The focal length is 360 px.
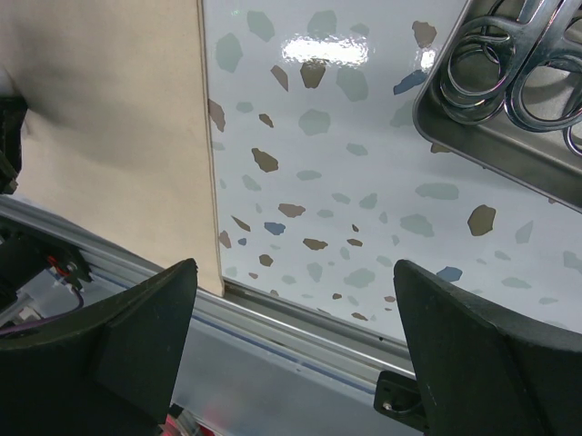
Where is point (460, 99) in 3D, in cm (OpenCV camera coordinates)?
(6.5, -5.0, 14.2)

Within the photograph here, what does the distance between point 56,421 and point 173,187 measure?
0.770 feet

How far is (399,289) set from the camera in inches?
5.57

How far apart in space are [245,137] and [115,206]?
0.196 meters

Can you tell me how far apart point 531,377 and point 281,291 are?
260 mm

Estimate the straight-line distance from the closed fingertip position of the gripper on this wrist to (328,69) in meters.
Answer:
0.095

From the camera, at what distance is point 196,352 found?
51.6 cm

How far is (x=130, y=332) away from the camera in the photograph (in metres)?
0.091

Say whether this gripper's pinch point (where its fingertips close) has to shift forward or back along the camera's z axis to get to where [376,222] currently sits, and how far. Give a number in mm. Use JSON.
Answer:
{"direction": "forward", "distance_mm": 68}

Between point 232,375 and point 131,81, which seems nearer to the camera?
point 131,81

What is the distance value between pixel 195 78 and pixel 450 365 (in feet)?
0.639

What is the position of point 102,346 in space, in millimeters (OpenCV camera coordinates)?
(-43, 27, 78)

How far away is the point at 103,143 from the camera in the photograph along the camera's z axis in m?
0.287

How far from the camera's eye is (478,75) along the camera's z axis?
5.55 inches

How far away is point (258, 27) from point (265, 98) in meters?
0.036

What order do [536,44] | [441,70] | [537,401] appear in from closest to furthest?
[537,401]
[536,44]
[441,70]

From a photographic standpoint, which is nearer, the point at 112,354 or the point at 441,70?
the point at 112,354

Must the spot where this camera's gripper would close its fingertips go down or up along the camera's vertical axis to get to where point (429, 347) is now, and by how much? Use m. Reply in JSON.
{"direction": "down", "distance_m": 0.020}

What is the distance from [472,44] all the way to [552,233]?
0.100m

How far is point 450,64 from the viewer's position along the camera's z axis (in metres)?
0.138

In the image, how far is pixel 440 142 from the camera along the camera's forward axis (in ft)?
0.459

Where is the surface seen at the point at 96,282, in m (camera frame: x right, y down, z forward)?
(-0.290, 0.085, 0.510)

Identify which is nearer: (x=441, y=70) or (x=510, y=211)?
(x=441, y=70)

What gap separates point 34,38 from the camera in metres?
0.245

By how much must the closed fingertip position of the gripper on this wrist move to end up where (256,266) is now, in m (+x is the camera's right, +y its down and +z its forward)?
(-0.034, 0.019, 0.157)

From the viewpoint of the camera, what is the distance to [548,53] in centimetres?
12.0

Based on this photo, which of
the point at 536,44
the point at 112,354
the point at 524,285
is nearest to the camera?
the point at 112,354
